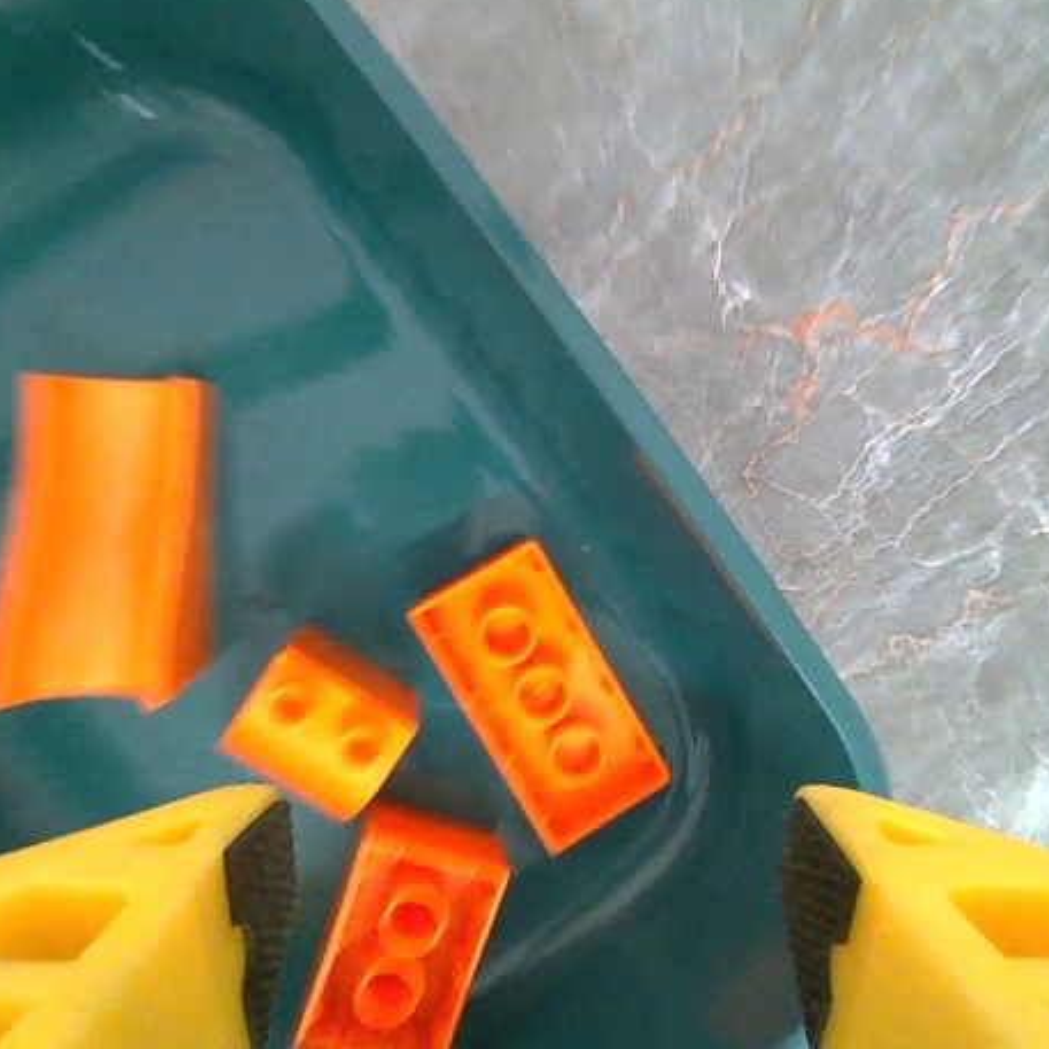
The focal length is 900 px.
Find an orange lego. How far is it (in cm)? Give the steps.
Position in the image: (517, 657)
Endpoints: (470, 574), (614, 817)
Apparent span = √((614 - 470)² + (817 - 574)²) = 282 px
Real span ≈ 6.4 cm
Depth = focal length × real span / apparent span = 900 × 6.4 / 282 = 20.4 cm
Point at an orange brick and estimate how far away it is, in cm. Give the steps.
Position in the image: (324, 726)
Endpoints: (258, 683), (393, 765)
Apparent span = √((393 - 258)² + (765 - 683)²) = 158 px
Real span ≈ 3.2 cm
Depth = focal length × real span / apparent span = 900 × 3.2 / 158 = 18.2 cm
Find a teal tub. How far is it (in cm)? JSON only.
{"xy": [120, 164], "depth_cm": 19.7}
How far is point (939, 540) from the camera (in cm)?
22.9
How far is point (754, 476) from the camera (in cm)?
22.2
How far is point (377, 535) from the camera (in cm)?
20.8
